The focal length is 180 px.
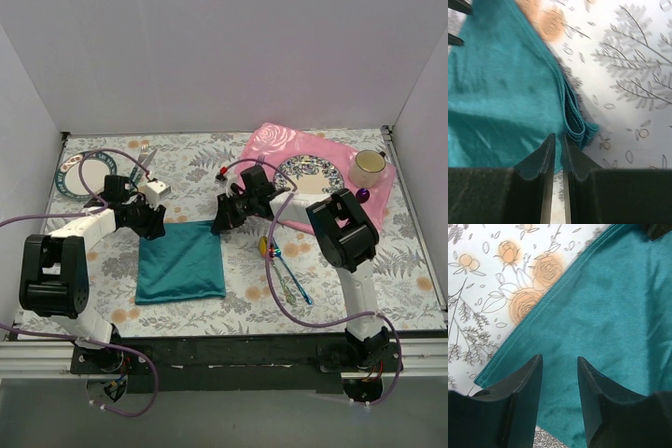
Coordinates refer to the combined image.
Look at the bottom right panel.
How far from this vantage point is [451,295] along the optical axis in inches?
6.49

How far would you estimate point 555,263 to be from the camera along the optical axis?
17.4 cm

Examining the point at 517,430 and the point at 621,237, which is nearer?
the point at 517,430

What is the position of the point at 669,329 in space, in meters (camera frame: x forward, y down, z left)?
(0.195, -0.007, -0.117)

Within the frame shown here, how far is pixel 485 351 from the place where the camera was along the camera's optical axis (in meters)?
0.175

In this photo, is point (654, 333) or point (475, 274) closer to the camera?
point (475, 274)

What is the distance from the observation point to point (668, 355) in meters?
0.198

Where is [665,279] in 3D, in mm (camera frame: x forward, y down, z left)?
(188, -58, -110)

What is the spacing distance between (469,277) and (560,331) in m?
0.097

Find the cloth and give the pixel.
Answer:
(625,313)

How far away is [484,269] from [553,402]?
14.5 centimetres

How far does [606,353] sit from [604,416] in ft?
0.459

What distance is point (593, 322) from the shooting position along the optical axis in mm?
184

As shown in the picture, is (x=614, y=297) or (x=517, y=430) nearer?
(x=517, y=430)

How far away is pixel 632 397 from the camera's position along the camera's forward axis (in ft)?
0.216

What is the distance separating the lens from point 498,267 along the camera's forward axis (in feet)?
0.551

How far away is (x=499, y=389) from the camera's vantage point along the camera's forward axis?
0.078 m

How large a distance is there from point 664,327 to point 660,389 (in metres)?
0.068
